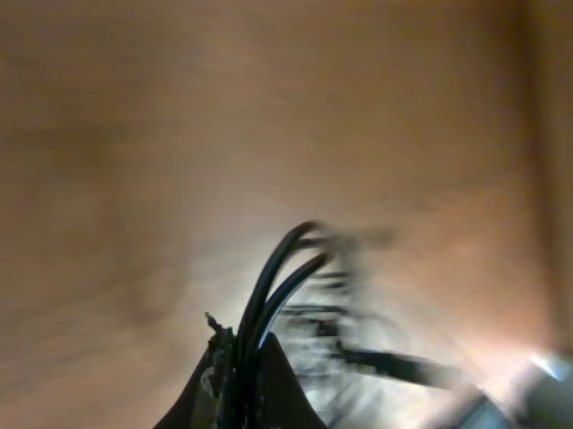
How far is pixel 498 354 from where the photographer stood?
0.74m

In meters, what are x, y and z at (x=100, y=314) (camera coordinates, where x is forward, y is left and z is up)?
(0.289, 0.145, -0.078)

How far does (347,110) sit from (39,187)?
349mm

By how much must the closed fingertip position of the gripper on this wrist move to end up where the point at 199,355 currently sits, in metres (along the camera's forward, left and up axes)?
(0.250, 0.069, -0.094)

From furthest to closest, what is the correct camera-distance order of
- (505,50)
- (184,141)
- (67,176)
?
1. (505,50)
2. (184,141)
3. (67,176)

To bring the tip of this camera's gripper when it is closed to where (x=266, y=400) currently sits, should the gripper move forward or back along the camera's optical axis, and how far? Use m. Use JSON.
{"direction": "back", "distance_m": 0.031}

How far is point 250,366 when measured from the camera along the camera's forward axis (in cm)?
7.6

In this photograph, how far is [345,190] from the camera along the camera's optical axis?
47.7cm

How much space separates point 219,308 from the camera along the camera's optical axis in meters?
0.36

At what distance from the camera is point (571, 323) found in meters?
0.87

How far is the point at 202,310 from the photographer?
348 mm

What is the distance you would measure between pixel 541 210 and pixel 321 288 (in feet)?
2.09

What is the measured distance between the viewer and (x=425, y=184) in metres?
0.59

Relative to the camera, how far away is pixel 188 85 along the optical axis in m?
0.34

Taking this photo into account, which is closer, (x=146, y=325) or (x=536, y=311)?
(x=146, y=325)

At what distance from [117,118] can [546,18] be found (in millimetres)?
818

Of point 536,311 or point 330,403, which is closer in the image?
point 330,403

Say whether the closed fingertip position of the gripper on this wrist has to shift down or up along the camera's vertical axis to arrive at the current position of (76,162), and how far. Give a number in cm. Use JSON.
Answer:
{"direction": "up", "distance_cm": 7.3}

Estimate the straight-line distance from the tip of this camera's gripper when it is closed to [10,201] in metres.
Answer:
0.24

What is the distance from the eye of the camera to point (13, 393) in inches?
9.87

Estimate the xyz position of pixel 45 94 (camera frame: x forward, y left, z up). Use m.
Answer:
(0.267, 0.175, 0.088)

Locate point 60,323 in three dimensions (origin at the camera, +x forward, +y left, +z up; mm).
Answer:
(271, 167, -81)

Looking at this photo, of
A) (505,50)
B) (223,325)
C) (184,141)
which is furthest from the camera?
(505,50)

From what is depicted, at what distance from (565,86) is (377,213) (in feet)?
1.74

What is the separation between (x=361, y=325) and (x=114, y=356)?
0.971 feet

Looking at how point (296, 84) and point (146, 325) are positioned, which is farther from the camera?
point (296, 84)

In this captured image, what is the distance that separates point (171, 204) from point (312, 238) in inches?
6.74
